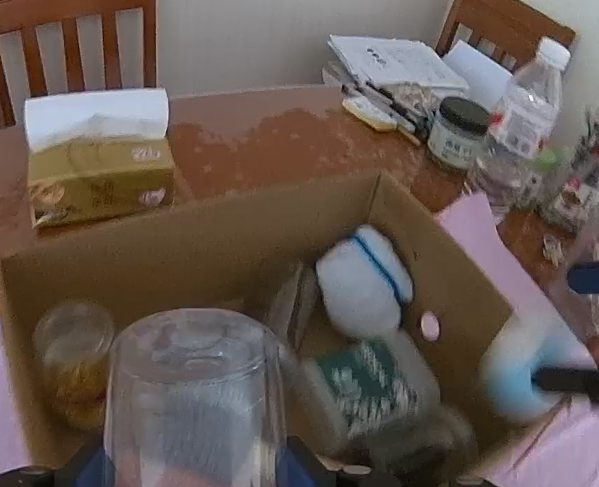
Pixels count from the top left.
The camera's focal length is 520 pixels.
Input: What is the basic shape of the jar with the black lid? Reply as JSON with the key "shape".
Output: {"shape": "cylinder"}
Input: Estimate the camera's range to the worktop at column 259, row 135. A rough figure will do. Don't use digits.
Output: Six hundred four millimetres.
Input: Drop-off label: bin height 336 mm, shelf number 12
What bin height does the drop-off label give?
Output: 336 mm
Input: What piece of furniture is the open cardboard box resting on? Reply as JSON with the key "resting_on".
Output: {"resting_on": "table"}
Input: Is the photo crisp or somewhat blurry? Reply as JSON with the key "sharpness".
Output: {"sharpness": "somewhat blurry"}
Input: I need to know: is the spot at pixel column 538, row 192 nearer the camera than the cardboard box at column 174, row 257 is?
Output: No.
